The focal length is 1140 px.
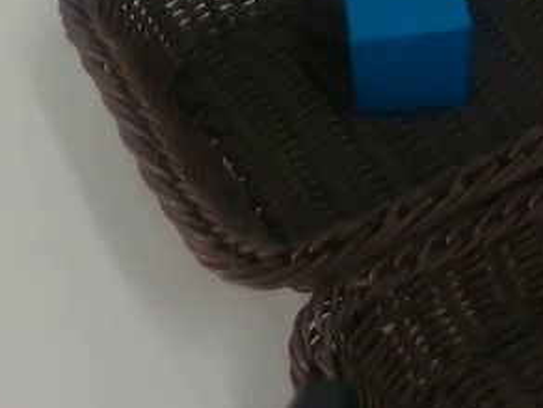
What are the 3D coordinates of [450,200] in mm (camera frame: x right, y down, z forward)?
(65, -1, 409)

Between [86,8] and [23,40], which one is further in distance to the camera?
[23,40]

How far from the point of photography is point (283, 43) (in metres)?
0.527

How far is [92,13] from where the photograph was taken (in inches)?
18.54

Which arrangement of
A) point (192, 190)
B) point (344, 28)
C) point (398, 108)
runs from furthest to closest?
point (344, 28)
point (398, 108)
point (192, 190)

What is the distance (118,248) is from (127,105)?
0.245ft

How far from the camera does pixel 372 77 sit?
1.559 feet

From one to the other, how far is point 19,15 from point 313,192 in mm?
187

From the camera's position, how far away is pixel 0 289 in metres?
0.487

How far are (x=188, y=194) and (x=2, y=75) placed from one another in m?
0.174

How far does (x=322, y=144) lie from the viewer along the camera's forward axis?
1.617 feet

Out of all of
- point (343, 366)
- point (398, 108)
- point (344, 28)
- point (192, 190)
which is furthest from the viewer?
point (344, 28)

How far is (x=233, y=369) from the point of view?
1.502 feet

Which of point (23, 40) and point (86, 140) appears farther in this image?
point (23, 40)

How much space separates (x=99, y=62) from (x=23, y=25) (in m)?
0.124

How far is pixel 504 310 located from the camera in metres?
0.436

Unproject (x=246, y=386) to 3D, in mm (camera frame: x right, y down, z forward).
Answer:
(-9, 71, 453)

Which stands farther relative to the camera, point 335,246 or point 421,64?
point 421,64

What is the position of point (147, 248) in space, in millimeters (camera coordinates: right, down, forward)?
(-52, 19, 491)

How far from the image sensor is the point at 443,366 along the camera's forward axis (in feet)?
1.420

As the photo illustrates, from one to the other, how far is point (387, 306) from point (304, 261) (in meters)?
0.036

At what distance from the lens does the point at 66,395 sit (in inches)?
18.09

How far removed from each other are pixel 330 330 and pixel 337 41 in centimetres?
17.5
